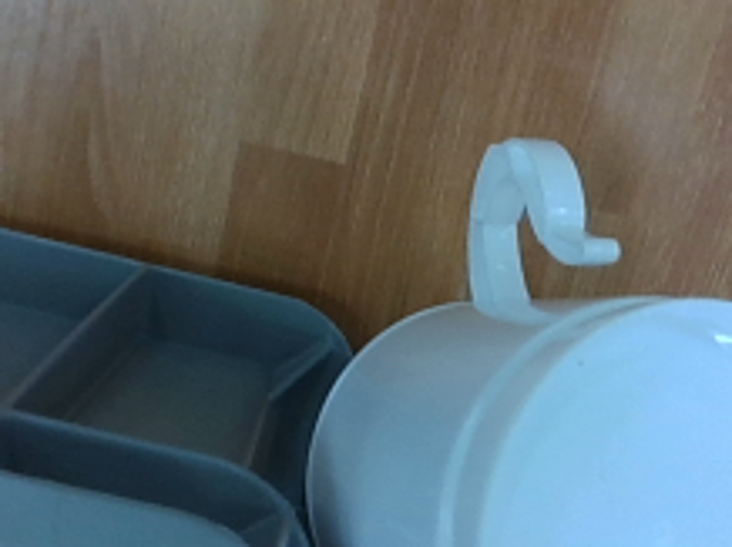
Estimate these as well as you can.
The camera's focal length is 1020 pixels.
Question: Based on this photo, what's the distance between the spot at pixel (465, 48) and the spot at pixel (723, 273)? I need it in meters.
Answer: 0.089 meters

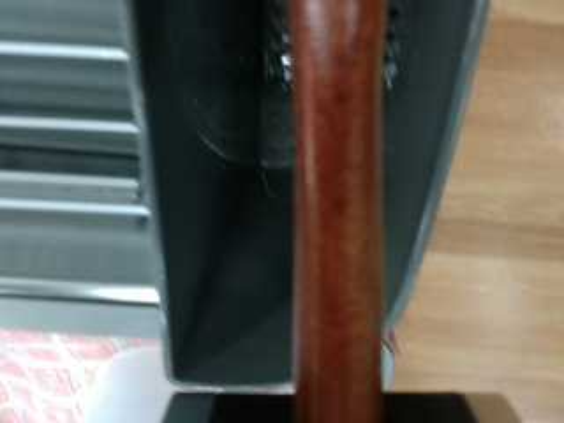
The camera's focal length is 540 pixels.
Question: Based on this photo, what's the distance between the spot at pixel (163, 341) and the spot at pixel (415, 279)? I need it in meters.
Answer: 0.063 meters

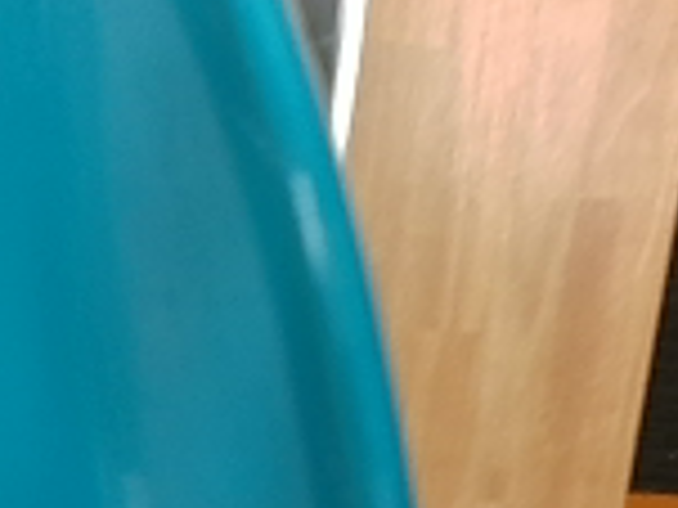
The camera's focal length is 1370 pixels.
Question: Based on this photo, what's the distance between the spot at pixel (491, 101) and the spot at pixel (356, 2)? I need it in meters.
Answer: 0.156 meters

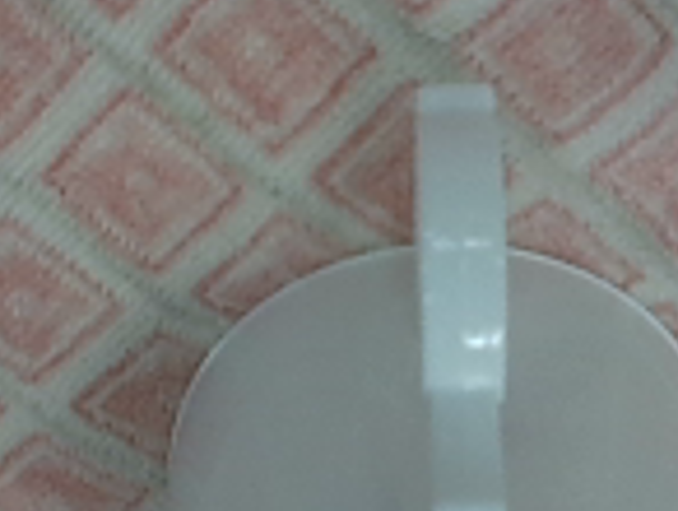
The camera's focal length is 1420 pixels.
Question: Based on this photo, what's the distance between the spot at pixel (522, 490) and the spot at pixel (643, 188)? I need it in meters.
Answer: 0.045 meters

